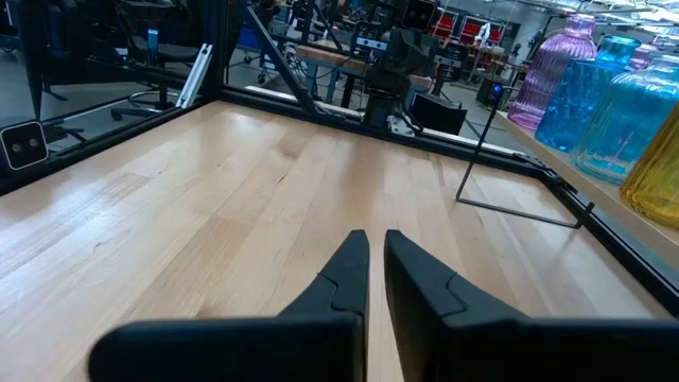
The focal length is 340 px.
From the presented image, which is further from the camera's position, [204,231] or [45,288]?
[204,231]

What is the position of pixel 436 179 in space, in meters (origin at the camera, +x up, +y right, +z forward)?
(0.022, 0.175, 0.604)

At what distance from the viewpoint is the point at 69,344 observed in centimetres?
21.9

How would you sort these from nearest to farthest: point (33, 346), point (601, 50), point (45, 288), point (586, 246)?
1. point (33, 346)
2. point (45, 288)
3. point (601, 50)
4. point (586, 246)

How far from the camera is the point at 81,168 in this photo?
1.320 feet

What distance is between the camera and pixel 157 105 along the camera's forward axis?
690 millimetres

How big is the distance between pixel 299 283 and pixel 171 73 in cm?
65.5

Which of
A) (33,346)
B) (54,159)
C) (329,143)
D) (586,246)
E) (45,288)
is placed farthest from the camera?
(329,143)

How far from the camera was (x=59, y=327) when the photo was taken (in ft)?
0.74

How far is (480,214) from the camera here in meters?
0.52

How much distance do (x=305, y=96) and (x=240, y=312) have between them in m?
0.55

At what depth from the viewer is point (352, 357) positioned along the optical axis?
0.114 feet

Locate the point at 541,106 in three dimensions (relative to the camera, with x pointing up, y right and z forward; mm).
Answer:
(102, 243, 404)

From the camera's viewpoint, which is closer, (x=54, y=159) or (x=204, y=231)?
(x=204, y=231)

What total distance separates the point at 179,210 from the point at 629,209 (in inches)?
15.41

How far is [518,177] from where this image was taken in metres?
0.70

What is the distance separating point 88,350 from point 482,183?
24.03 inches

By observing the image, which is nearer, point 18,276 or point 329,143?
point 18,276

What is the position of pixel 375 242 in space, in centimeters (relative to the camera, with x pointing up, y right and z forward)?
(-5.7, 4.3, 39.2)

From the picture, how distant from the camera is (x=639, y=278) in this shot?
0.44 meters

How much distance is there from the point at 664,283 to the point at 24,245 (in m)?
0.67

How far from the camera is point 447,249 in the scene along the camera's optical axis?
41.1 centimetres

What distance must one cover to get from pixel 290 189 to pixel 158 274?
21.0 cm
